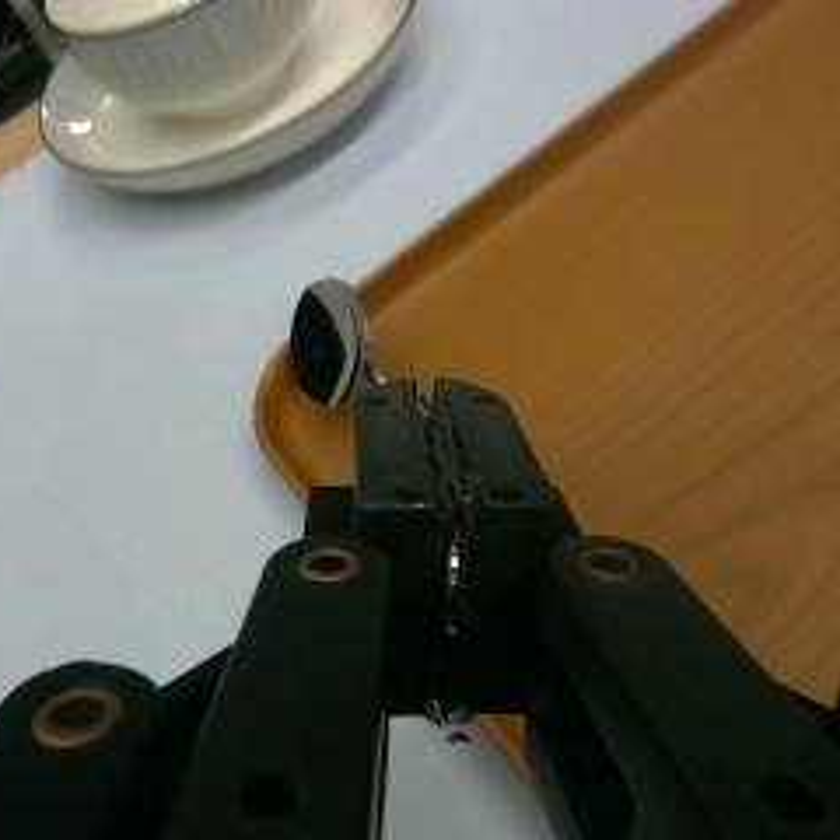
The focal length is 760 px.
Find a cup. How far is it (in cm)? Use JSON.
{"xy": [187, 57], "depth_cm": 28.6}
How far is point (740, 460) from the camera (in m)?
0.194
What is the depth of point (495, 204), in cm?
26.0
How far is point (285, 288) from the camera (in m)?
0.282
